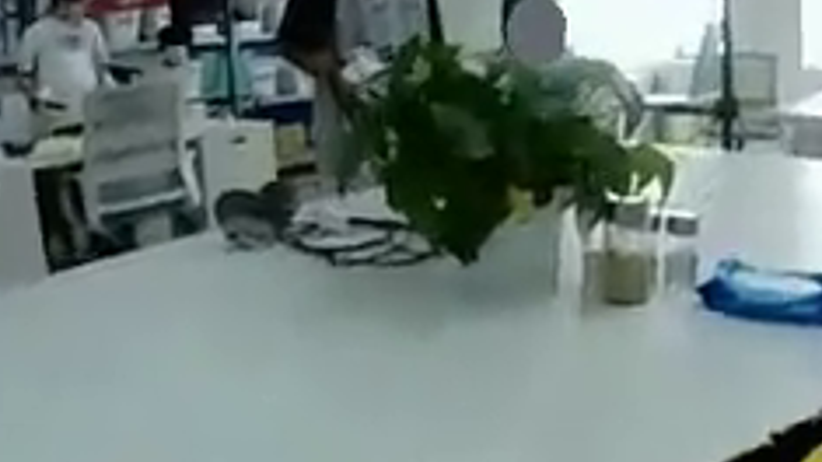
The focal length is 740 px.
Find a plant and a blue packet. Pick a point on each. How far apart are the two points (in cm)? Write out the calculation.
Plant: pixel (470, 141), depth: about 78.8 cm
Blue packet: pixel (750, 292), depth: about 80.2 cm
Difference in the image plane: about 36.1 cm
Depth difference = 80.2 - 78.8 = 1.4 cm
Distance = sqrt(difference in the image plane^2 + depth difference^2) = sqrt(36.1^2 + 1.4^2) = 36.1 cm
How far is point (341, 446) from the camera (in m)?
0.572
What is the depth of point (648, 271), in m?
0.870
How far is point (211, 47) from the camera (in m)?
4.301
